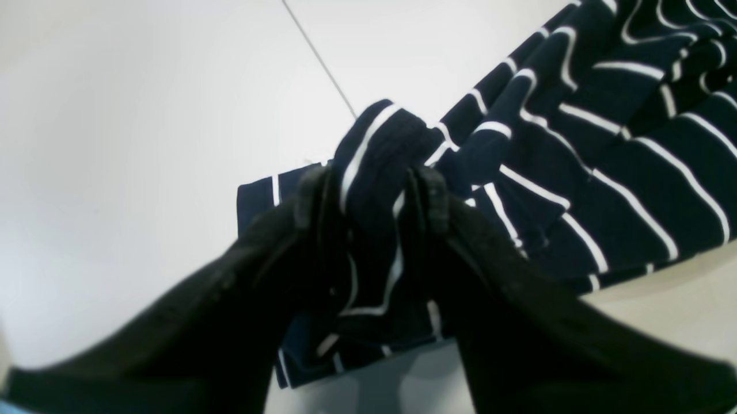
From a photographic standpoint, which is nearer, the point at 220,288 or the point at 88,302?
the point at 220,288

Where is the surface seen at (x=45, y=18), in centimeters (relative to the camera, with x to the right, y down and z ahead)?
(-22.6, -13.2, 20.8)

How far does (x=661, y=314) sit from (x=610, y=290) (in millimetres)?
28

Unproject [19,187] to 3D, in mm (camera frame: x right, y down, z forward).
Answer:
(-229, -15, 197)

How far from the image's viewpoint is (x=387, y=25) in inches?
7.34

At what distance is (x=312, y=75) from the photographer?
187mm

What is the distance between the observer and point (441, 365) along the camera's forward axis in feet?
0.536

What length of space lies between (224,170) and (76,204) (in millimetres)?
98

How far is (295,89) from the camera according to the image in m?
0.187

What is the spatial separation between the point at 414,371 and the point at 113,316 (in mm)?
177

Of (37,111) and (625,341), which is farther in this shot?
(37,111)

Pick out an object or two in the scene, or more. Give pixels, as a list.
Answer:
- t-shirt (369, 143)

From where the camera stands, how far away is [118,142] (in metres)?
0.194

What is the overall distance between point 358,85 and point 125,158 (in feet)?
0.494

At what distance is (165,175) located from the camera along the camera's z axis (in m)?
0.189

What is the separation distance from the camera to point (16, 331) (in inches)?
7.36

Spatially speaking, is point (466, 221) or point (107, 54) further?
point (107, 54)

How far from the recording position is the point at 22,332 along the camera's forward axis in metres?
0.186
